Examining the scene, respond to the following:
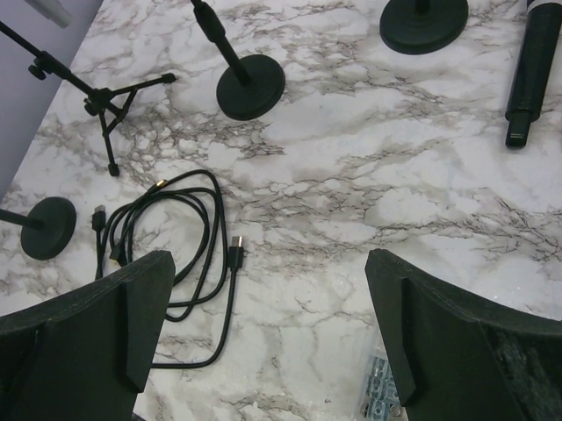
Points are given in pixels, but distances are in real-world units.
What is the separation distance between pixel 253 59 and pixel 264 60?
0.021 meters

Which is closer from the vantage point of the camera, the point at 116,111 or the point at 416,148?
the point at 416,148

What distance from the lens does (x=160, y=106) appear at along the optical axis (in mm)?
584

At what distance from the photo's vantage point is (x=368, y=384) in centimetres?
35.1

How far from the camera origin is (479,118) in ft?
1.299

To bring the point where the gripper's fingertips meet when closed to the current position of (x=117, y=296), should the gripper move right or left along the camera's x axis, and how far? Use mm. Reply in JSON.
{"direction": "left", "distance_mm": 42}

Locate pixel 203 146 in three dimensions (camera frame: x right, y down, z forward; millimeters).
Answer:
(-122, -100, 525)

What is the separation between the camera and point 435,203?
384mm

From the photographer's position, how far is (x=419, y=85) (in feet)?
1.425

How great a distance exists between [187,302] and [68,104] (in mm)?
511

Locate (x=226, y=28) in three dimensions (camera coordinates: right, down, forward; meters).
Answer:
(-0.097, -0.317, 0.590)

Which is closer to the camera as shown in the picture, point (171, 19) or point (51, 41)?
point (171, 19)

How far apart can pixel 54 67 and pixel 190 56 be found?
211mm

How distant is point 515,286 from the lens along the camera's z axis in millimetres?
334

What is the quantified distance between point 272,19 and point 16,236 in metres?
0.586

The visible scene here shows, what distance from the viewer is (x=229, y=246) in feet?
1.494

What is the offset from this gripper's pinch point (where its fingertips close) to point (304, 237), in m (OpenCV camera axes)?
(0.032, 0.011, 0.275)

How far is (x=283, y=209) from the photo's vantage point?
44.6cm

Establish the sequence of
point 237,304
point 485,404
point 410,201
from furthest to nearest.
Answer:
1. point 237,304
2. point 410,201
3. point 485,404

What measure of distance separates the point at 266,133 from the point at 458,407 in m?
0.449

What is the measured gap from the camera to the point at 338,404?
1.165ft

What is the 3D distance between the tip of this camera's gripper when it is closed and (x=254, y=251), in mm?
296

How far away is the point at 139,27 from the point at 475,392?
801 mm

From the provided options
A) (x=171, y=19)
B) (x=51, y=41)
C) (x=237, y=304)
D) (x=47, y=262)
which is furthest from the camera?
(x=51, y=41)

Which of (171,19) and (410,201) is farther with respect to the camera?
(171,19)

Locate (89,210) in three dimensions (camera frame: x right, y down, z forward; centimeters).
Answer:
(-32.2, -0.4, 56.7)

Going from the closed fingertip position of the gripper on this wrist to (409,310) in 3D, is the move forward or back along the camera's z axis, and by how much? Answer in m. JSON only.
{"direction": "back", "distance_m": 0.047}
